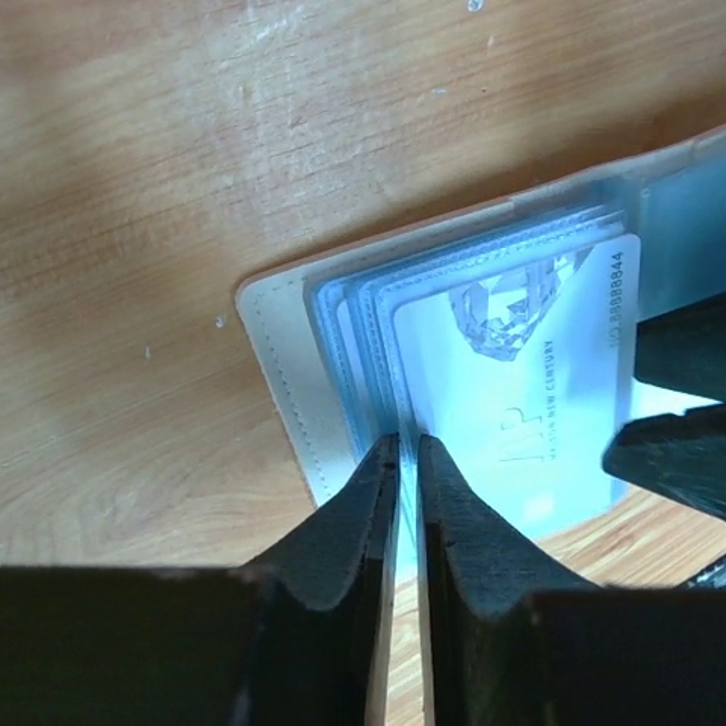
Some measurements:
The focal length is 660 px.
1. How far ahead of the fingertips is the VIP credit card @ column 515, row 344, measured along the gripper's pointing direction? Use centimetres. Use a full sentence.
Moving straight along its axis, the tool tip reaches the level of the VIP credit card @ column 515, row 344 after 1.4 cm.
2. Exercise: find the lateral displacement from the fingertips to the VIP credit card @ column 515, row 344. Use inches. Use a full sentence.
Relative to the jaws, the side-to-side position of the VIP credit card @ column 515, row 344 is 0.9 in right.
